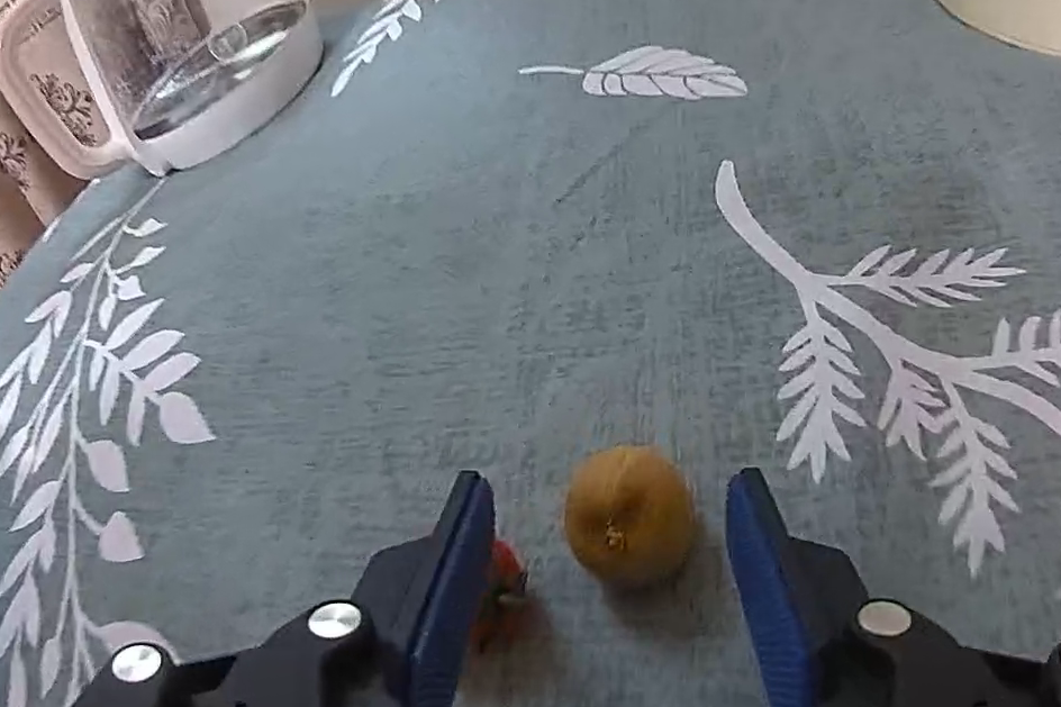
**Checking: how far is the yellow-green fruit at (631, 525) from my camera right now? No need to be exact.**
approximately 0.13m

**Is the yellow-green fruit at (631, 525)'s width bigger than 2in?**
no

